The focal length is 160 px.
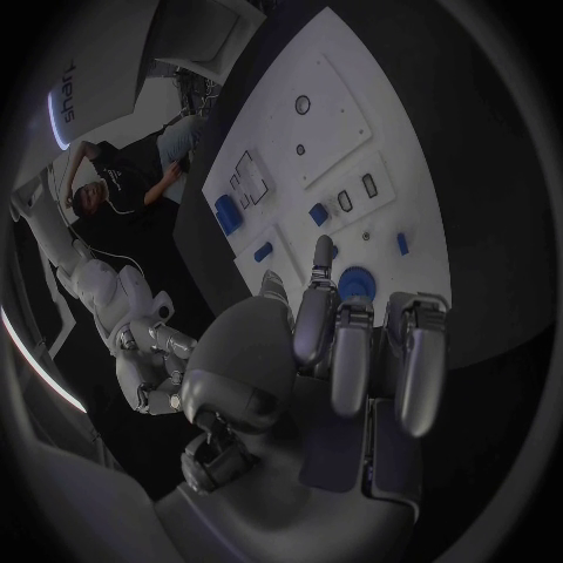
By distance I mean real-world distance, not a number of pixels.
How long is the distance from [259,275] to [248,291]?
9.7 centimetres

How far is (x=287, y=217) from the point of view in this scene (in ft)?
0.831

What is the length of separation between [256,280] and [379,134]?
0.308 m

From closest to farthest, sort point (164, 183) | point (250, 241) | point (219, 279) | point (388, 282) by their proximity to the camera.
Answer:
point (388, 282)
point (250, 241)
point (219, 279)
point (164, 183)

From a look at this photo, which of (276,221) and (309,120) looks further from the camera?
(276,221)

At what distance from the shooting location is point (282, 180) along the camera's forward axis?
8.89 inches

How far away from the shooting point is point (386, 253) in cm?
19.1

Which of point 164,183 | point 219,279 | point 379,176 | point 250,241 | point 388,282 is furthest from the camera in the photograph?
point 164,183

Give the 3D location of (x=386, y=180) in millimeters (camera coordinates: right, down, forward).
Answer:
(119, -96, 146)

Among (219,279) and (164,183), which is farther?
(164,183)

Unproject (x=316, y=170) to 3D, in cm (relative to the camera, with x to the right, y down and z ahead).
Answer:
(4.3, -11.9, 18.7)

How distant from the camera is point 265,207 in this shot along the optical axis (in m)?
0.266

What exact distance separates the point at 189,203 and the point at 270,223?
0.970ft

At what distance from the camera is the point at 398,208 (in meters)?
0.157

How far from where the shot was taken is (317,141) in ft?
0.548

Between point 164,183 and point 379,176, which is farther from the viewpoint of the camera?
point 164,183

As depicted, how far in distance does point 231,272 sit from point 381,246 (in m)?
0.360

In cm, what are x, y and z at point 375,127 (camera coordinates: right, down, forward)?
(10.5, -14.2, 12.8)

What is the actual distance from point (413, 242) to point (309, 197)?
154mm

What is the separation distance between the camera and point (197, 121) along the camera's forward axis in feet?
2.305

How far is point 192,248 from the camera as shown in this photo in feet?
1.623

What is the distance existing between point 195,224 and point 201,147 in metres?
0.195

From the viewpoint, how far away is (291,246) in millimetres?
277
